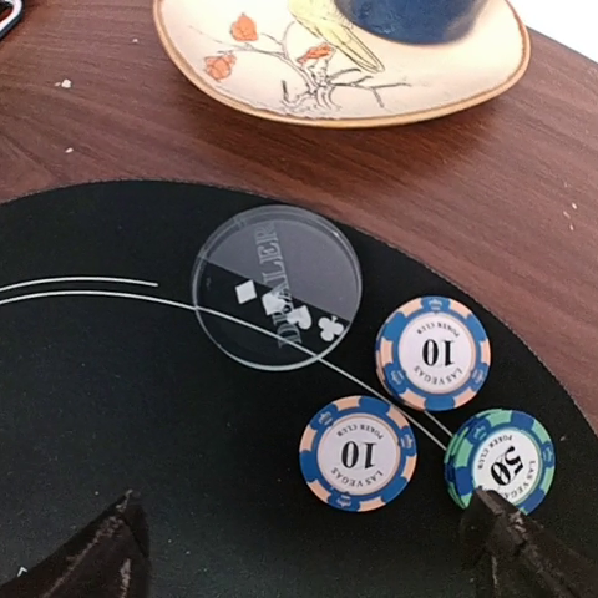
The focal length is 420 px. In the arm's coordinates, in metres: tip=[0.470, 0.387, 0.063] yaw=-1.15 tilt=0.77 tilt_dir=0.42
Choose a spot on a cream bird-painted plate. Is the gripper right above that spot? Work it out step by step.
Cream bird-painted plate: at (244, 50)
Going straight down, the gripper lands at: (308, 501)
Gap right in the image ≈ -0.029 m
Gap up in the image ≈ 0.198 m
Image right, in the arm's axes = (cos(yaw), sin(yaw)) = (cos(-1.15), sin(-1.15)) = (0.408, -0.913)
Image up, in the arm's axes = (-sin(yaw), cos(yaw)) = (0.913, 0.408)
Move = gap right × image right + gap up × image up = -0.029 × (0.408, -0.913) + 0.198 × (0.913, 0.408) = (0.169, 0.107) m
Target = tip + move = (0.470, 0.387) + (0.169, 0.107) = (0.639, 0.494) m
Length of the move = √(0.169² + 0.107²) = 0.200 m
Lined up (within 0.02 m)? 0.200 ≥ 0.02, so no
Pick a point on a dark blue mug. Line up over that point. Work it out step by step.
Dark blue mug: at (411, 21)
Going straight down, the gripper lands at: (308, 501)
Gap right in the image ≈ 0.053 m
Gap up in the image ≈ 0.201 m
Image right, in the arm's axes = (cos(yaw), sin(yaw)) = (cos(-1.15), sin(-1.15)) = (0.408, -0.913)
Image up, in the arm's axes = (-sin(yaw), cos(yaw)) = (0.913, 0.408)
Move = gap right × image right + gap up × image up = 0.053 × (0.408, -0.913) + 0.201 × (0.913, 0.408) = (0.205, 0.034) m
Target = tip + move = (0.470, 0.387) + (0.205, 0.034) = (0.675, 0.421) m
Length of the move = √(0.205² + 0.034²) = 0.208 m
Lined up to begin with (within 0.02 m)? 0.208 ≥ 0.02, so no
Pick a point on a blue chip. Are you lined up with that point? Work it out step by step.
Blue chip: at (359, 455)
Going straight down, the gripper lands at: (308, 501)
Gap right in the image ≈ 0.017 m
Gap up in the image ≈ 0.016 m
Image right, in the arm's axes = (cos(yaw), sin(yaw)) = (cos(-1.15), sin(-1.15)) = (0.408, -0.913)
Image up, in the arm's axes = (-sin(yaw), cos(yaw)) = (0.913, 0.408)
Move = gap right × image right + gap up × image up = 0.017 × (0.408, -0.913) + 0.016 × (0.913, 0.408) = (0.022, -0.009) m
Target = tip + move = (0.470, 0.387) + (0.022, -0.009) = (0.492, 0.378) m
Length of the move = √(0.022² + (-0.009)²) = 0.024 m
Lined up (within 0.02 m)? 0.024 ≥ 0.02, so no
